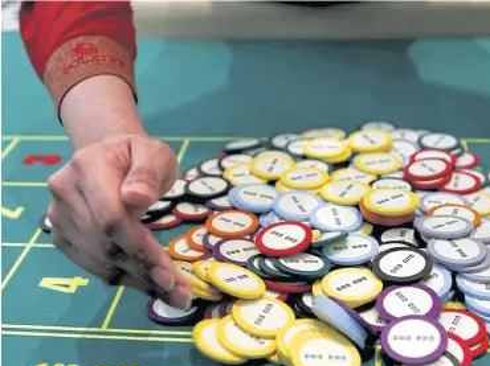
The estimated width of the purple chip at (415, 340) is 0.04m.
The actual length of the green chip at (303, 264) is close to 0.04m.
